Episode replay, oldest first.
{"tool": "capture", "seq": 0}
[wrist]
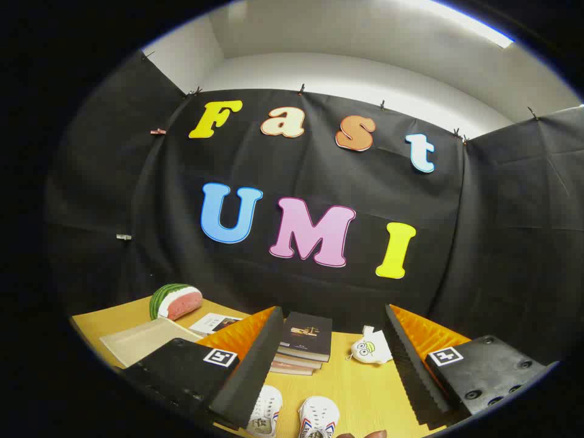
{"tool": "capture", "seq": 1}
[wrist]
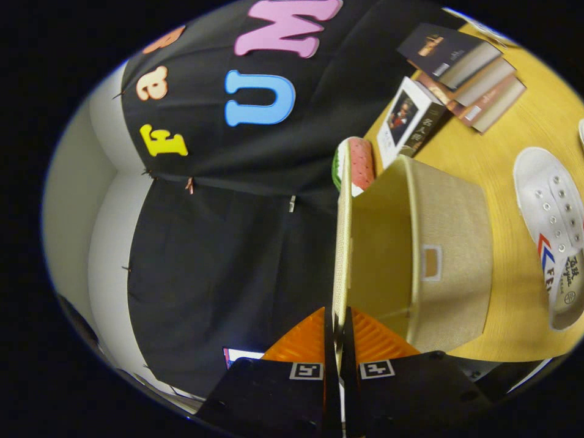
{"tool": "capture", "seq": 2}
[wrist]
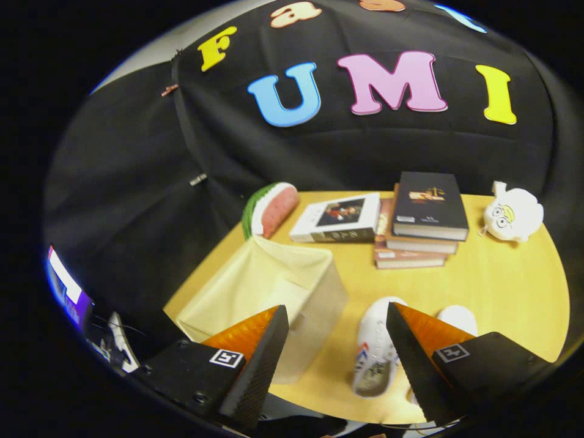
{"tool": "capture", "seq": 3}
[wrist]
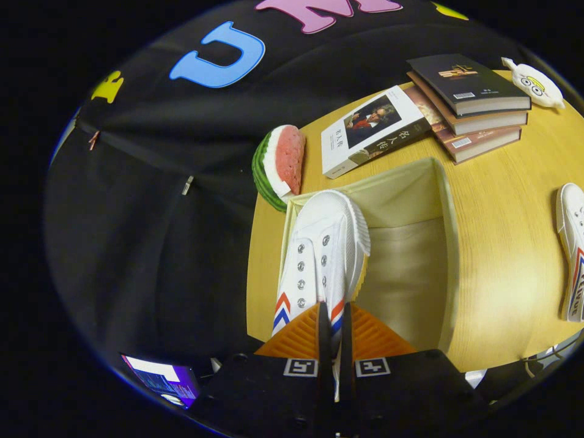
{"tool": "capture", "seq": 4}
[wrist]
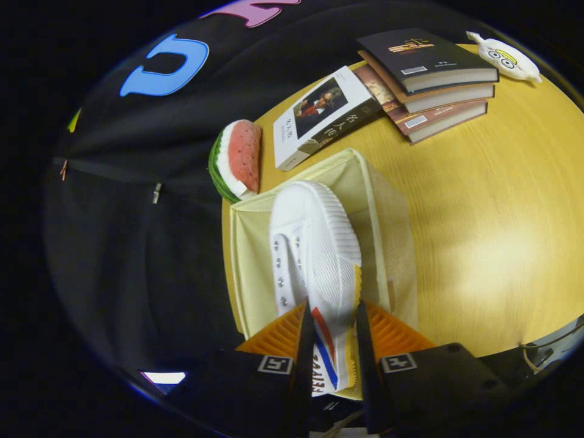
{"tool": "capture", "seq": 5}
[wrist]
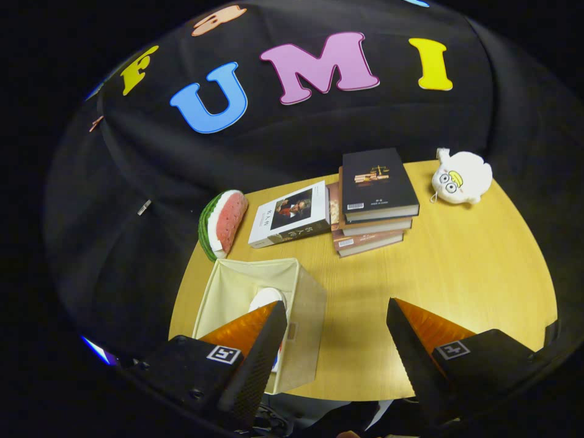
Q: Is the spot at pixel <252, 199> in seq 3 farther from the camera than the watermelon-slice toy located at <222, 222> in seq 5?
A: Yes.
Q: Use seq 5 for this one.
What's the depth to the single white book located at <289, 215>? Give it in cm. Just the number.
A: 57.9
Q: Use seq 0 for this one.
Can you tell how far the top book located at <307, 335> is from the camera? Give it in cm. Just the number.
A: 54.3
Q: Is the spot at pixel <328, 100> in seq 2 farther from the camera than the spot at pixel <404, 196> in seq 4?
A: Yes.
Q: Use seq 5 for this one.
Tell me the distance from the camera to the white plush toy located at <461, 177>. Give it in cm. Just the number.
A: 38.1
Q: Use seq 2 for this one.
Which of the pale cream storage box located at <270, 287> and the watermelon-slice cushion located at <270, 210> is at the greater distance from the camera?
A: watermelon-slice cushion
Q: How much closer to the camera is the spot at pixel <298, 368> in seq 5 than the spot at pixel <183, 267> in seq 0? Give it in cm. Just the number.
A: 77.3
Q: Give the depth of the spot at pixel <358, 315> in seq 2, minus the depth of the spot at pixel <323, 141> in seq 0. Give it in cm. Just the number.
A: -66.9
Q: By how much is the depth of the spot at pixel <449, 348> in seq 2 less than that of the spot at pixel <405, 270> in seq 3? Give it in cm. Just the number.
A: 22.4
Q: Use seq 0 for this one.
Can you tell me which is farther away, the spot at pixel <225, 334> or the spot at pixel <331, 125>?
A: spot at pixel <331, 125>
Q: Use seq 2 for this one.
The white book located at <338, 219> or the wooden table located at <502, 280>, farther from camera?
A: white book
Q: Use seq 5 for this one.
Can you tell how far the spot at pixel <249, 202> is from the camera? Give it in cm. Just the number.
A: 87.2
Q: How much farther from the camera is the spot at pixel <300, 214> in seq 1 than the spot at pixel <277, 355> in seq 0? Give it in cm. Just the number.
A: 80.3
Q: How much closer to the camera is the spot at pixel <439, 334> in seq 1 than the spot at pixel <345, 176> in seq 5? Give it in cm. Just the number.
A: 39.6
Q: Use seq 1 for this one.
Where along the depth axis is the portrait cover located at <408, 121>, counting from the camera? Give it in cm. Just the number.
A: 33.2
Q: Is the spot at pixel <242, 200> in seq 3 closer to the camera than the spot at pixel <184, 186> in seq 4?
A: No.
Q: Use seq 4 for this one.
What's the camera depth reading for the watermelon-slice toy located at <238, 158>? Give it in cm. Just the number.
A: 48.4
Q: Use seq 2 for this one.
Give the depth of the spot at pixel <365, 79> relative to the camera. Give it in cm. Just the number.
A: 54.4
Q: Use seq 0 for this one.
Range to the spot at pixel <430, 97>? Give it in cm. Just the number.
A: 99.9
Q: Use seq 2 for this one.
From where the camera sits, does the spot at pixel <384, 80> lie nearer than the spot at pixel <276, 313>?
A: No.
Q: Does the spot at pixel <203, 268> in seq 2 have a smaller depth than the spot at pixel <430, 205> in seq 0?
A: Yes.
